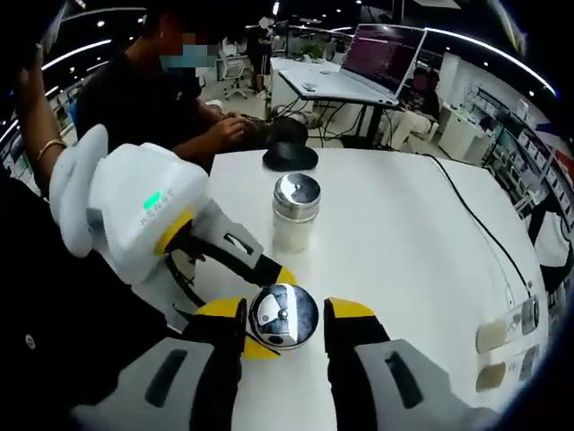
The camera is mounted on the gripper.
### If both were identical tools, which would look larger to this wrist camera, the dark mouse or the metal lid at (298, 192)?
the metal lid

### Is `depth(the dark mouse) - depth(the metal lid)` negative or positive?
positive

